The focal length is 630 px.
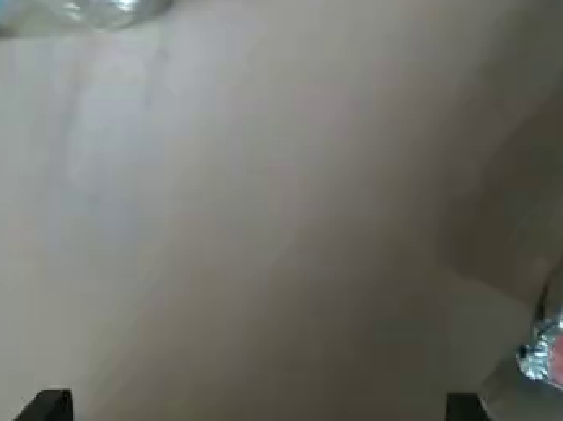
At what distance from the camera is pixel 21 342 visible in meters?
0.449

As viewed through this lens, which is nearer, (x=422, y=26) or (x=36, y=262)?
(x=422, y=26)

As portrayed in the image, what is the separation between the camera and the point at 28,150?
1.294ft

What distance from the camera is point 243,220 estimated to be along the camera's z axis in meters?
0.390

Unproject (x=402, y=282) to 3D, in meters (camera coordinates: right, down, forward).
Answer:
(0.075, 0.044, 0.388)

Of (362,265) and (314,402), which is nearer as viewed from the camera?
(362,265)

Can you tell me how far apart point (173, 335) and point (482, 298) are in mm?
203

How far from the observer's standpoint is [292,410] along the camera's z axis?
43.6 cm

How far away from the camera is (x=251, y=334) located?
41.8 cm

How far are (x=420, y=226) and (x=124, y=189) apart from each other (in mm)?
182

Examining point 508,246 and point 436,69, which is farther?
point 508,246

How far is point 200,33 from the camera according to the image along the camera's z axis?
0.352 m

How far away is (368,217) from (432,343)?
0.095 metres

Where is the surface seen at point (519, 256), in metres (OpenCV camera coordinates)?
(0.142, 0.027, 0.372)

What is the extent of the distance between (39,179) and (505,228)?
0.287 m

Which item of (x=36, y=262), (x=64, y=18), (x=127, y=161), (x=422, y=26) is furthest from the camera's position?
(x=36, y=262)

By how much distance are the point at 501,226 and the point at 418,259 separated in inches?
2.05

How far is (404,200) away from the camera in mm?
369

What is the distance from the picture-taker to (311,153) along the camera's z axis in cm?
36.8

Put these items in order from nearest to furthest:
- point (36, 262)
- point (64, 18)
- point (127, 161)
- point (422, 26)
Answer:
point (422, 26)
point (64, 18)
point (127, 161)
point (36, 262)

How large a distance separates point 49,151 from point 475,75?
257 millimetres

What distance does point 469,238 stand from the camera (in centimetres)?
37.2

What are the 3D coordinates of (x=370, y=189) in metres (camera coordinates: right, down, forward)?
(0.052, -0.013, 0.370)
